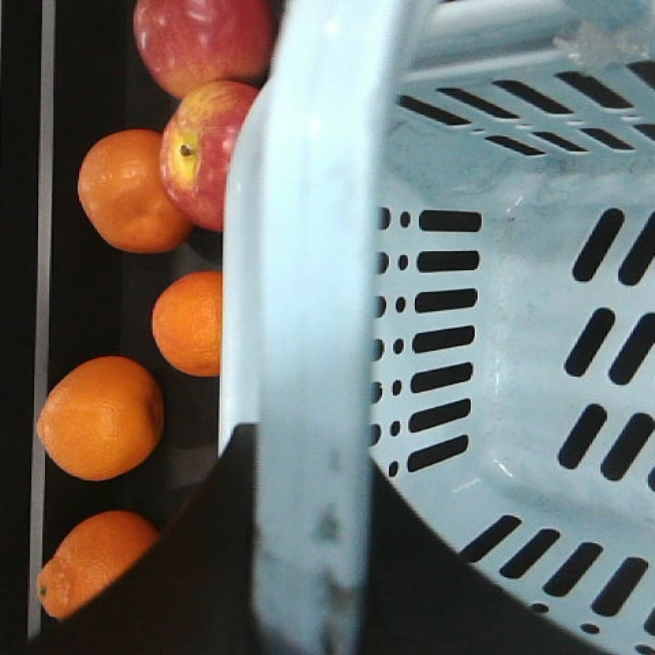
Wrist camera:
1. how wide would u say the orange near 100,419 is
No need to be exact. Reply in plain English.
Maybe 0.09 m.
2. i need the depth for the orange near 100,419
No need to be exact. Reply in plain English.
Looks like 0.49 m.
